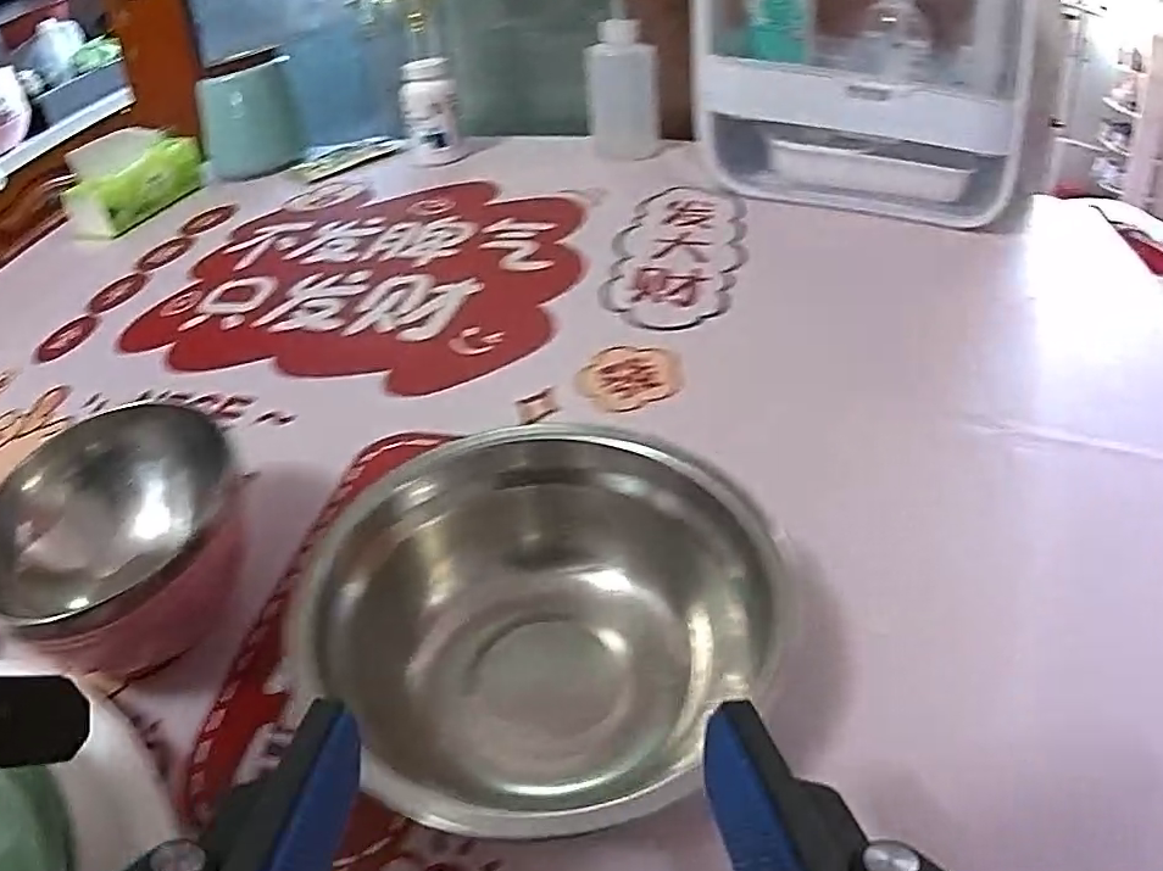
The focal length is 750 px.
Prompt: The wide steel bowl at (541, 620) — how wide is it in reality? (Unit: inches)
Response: 5.7 in.

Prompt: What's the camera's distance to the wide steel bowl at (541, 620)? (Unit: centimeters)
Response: 26.9 cm.

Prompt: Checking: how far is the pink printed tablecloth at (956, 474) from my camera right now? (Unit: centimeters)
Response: 30.2 cm.

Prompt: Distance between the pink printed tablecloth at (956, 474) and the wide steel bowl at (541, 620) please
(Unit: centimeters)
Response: 20.2 cm.

